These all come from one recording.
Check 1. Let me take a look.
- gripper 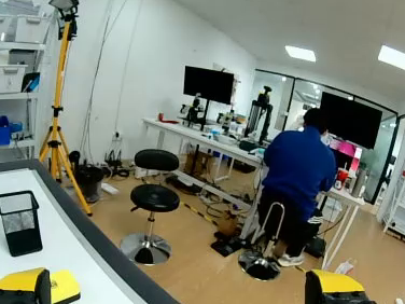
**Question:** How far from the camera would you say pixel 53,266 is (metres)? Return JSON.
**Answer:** {"estimate_m": 0.30}

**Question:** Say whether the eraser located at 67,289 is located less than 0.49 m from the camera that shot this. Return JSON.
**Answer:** {"estimate": true}

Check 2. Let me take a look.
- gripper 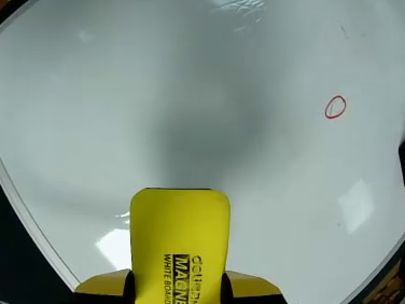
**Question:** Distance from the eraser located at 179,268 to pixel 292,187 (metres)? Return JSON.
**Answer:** {"estimate_m": 0.16}

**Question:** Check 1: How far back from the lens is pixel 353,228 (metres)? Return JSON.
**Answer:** {"estimate_m": 2.79}

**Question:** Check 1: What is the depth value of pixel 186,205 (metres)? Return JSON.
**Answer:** {"estimate_m": 2.39}

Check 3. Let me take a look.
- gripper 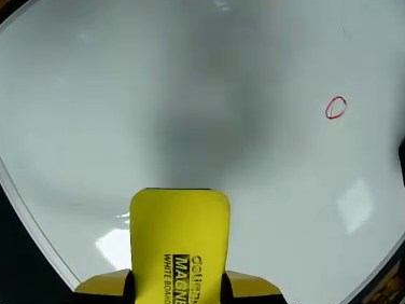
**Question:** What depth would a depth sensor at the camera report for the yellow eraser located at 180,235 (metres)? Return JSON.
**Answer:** {"estimate_m": 0.10}

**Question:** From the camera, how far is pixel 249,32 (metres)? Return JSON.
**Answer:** {"estimate_m": 0.21}

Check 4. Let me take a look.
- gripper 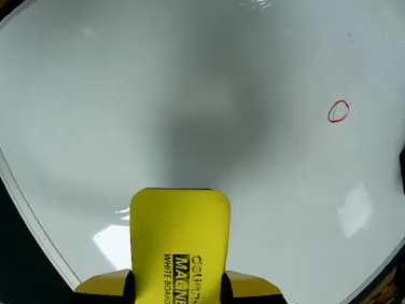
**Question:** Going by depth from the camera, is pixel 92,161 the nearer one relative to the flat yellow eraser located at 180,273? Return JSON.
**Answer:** {"estimate": false}

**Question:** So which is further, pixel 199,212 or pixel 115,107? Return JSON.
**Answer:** {"estimate": "pixel 115,107"}

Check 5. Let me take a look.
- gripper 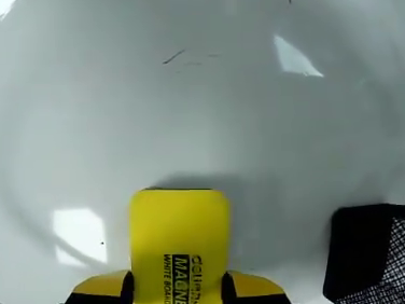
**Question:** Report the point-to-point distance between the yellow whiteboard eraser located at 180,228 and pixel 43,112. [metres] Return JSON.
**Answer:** {"estimate_m": 0.13}

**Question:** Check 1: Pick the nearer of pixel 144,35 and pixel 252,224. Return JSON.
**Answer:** {"estimate": "pixel 252,224"}

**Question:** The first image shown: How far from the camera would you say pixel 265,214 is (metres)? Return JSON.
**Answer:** {"estimate_m": 1.43}

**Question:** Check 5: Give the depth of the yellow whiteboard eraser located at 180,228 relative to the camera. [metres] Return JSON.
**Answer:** {"estimate_m": 0.10}

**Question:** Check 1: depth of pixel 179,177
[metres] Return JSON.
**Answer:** {"estimate_m": 2.75}

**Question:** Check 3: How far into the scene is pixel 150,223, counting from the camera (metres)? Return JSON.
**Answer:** {"estimate_m": 0.10}

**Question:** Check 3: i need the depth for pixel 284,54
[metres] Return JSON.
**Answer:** {"estimate_m": 0.22}

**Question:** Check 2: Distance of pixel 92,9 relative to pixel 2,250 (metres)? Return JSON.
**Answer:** {"estimate_m": 0.30}

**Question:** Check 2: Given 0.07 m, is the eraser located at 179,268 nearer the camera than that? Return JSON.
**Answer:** {"estimate": false}

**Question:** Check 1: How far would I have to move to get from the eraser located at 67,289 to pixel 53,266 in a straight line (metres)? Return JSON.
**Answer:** {"estimate_m": 0.08}

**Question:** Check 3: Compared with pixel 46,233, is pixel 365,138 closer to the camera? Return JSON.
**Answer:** {"estimate": false}

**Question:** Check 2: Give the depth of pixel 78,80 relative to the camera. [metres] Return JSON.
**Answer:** {"estimate_m": 0.19}

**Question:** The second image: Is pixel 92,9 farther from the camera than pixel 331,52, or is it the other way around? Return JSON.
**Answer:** {"estimate": "pixel 331,52"}

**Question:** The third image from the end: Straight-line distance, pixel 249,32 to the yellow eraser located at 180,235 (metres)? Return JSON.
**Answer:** {"estimate_m": 0.21}

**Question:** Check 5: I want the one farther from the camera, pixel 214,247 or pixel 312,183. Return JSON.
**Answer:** {"estimate": "pixel 312,183"}

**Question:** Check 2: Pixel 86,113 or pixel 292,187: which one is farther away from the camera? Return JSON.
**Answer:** {"estimate": "pixel 292,187"}

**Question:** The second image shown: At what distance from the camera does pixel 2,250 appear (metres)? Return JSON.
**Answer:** {"estimate_m": 0.17}

